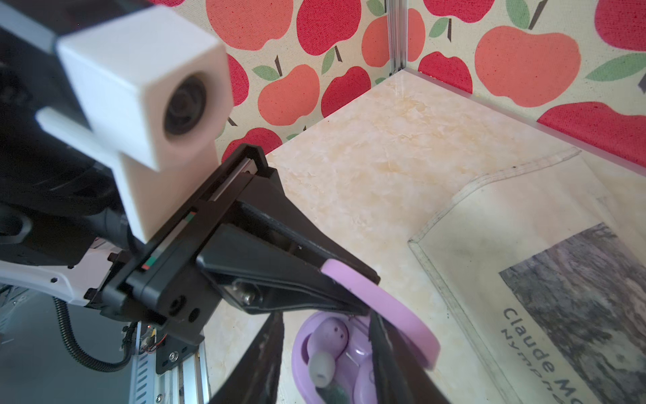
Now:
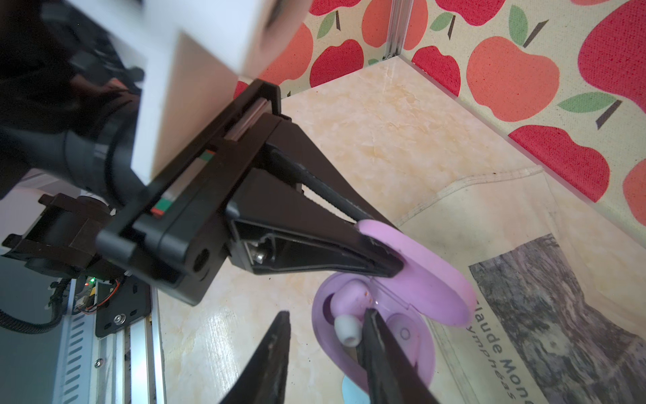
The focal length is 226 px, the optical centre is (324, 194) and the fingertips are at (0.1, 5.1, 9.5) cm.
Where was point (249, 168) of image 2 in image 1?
[218, 224]
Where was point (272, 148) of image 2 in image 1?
[242, 203]
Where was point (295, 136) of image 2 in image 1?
[263, 190]
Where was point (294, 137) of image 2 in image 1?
[262, 191]
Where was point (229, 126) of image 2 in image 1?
[215, 188]
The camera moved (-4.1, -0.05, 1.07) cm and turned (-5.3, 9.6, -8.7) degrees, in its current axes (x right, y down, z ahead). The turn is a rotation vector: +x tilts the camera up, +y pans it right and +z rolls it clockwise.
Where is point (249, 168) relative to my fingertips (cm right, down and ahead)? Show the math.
Match in image 1: (218, 224)
Lens distortion: small
Corrected for the turn = (218, 224) rotated by (5.3, -9.6, 8.7) degrees = (166, 184)
Disparity in x = 166 - 249 = -83 px
Pixels from centre = 166 - 324 = -158 px
Depth = (focal length * move right - pixels from centre * move ahead) / disparity = (226 * (-4.1) - (-158) * 1.07) / (-83) = (-926.6 - (-169.06)) / (-83) = -757.54 / (-83) = 9.1 cm
Right of the camera = (x - centre x) * depth / focal length = (249 - 324) * 9.1 / 226 = -3.0 cm
Down from the camera = (y - centre y) * depth / focal length = (168 - 194) * 9.1 / 226 = -1.0 cm
From the fingertips = (right, down, depth) - fingertips = (-3.0, -1.0, 9.1) - (0.1, 5.1, 9.5) = (-3.1, -6.1, -0.4) cm
Would the fingertips close on that exact spot? no
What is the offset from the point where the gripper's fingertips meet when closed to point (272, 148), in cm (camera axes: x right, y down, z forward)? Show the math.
Match in image 1: (242, 203)
Lens distortion: small
Corrected for the turn = (242, 203) rotated by (5.3, -9.6, 8.7) degrees = (197, 165)
Disparity in x = 197 - 272 = -75 px
Pixels from centre = 197 - 324 = -127 px
Depth = (focal length * move right - pixels from centre * move ahead) / disparity = (226 * (-4.1) - (-127) * 1.07) / (-75) = (-926.6 - (-135.89)) / (-75) = -790.71 / (-75) = 10.5 cm
Right of the camera = (x - centre x) * depth / focal length = (272 - 324) * 10.5 / 226 = -2.4 cm
Down from the camera = (y - centre y) * depth / focal length = (148 - 194) * 10.5 / 226 = -2.1 cm
From the fingertips = (right, down, depth) - fingertips = (-2.4, -2.1, 10.5) - (0.1, 5.1, 9.5) = (-2.5, -7.2, 1.0) cm
Would the fingertips close on that exact spot? no
